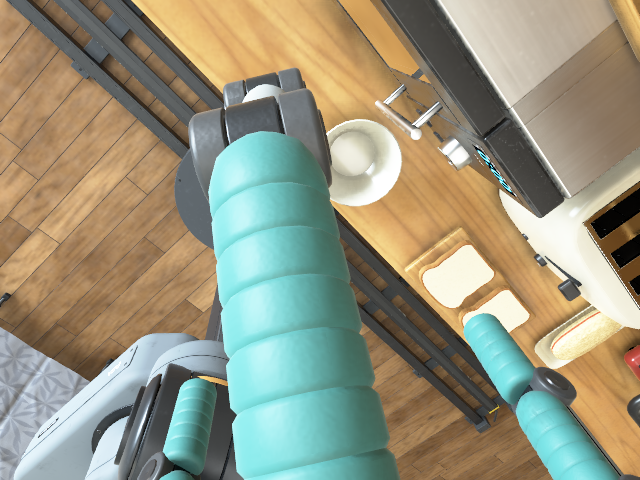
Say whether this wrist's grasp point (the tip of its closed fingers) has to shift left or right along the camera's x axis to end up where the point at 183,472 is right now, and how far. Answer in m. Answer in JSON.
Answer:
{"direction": "left", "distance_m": 0.048}

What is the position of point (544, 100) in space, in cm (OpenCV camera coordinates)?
(19.7, -12.3, 38.8)

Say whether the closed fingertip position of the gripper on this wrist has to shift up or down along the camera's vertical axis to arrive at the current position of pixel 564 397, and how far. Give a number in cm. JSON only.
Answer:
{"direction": "down", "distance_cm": 3.3}

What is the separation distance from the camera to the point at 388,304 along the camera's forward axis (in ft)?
6.237

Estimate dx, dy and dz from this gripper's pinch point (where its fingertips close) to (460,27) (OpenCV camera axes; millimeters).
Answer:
(112, -191, 180)

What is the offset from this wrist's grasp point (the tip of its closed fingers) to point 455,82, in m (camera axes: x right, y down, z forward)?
(0.115, -0.154, 0.201)

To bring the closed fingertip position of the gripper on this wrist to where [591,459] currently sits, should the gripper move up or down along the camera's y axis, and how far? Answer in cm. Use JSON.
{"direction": "down", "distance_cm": 4.2}

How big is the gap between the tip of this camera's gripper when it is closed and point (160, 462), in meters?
0.083

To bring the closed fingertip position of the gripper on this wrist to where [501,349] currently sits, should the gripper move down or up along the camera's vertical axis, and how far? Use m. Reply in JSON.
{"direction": "down", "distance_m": 0.021}

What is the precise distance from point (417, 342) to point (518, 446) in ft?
3.390

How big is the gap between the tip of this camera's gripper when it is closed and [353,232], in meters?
1.588

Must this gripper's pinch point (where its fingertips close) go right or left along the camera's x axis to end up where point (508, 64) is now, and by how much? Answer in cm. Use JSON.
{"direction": "right", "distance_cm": 15.8}

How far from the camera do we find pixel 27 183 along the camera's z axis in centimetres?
156.1

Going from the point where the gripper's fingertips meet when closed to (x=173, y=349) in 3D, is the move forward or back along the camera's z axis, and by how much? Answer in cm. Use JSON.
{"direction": "forward", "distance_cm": 23.4}

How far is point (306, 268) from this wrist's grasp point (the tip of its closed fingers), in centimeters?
12.9

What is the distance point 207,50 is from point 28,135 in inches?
47.78

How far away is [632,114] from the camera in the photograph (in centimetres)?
40.1

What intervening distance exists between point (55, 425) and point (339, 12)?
641mm

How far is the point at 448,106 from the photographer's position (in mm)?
422

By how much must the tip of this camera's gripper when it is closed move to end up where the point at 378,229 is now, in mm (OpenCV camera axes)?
(99, -38, 580)
